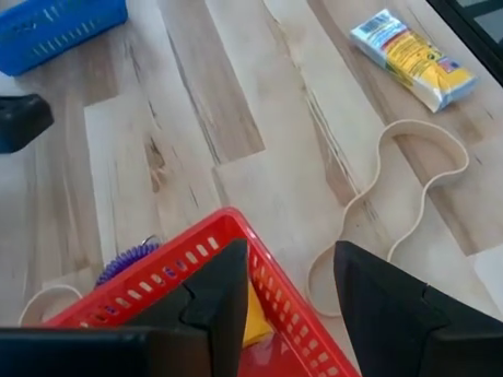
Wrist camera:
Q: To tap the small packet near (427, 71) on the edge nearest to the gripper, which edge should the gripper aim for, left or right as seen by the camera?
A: left
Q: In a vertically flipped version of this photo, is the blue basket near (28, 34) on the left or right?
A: left
